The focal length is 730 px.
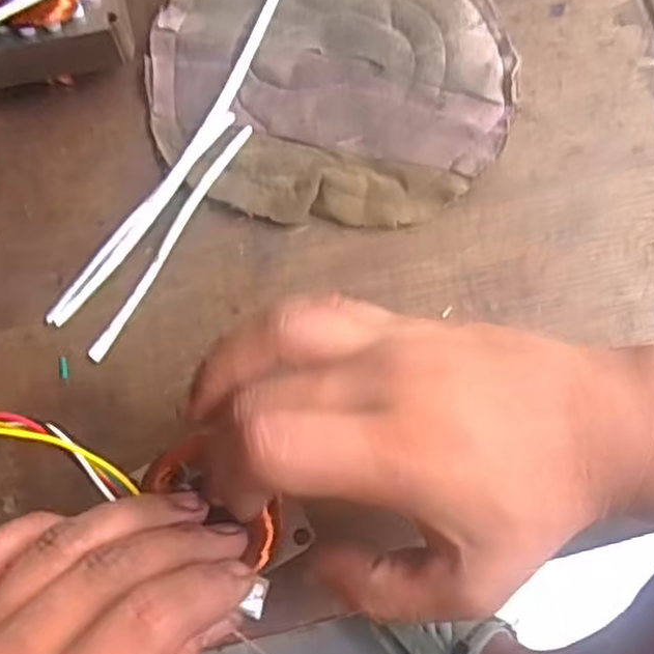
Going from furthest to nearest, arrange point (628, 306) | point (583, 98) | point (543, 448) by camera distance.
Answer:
point (583, 98) → point (628, 306) → point (543, 448)

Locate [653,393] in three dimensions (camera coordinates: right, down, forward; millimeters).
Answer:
(108, 22, 237)

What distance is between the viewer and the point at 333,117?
0.366 meters

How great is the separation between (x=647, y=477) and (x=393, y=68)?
0.244 m

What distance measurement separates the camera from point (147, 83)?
0.376 metres

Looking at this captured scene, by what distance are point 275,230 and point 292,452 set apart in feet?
0.570

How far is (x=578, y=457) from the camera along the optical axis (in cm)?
22.8

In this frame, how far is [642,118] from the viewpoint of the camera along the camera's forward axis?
0.376 m

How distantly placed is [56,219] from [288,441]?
0.216 meters

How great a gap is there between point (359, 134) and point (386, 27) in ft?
0.217

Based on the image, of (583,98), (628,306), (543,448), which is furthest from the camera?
(583,98)

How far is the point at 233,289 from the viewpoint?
34.6 centimetres

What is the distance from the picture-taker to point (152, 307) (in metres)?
0.341

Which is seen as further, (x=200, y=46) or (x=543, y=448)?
(x=200, y=46)

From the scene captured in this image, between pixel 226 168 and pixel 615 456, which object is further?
pixel 226 168

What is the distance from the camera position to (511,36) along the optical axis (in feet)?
1.283

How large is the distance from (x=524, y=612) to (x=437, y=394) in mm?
794

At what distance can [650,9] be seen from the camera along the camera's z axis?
40.1 cm

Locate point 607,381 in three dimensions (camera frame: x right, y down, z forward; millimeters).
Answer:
(94, 18, 240)

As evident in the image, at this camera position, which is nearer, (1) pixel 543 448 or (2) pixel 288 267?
(1) pixel 543 448

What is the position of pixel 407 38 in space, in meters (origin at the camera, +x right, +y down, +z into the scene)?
(0.042, -0.151, 0.383)

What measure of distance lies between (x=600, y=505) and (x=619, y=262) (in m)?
0.158

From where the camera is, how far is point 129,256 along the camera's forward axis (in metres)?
0.345
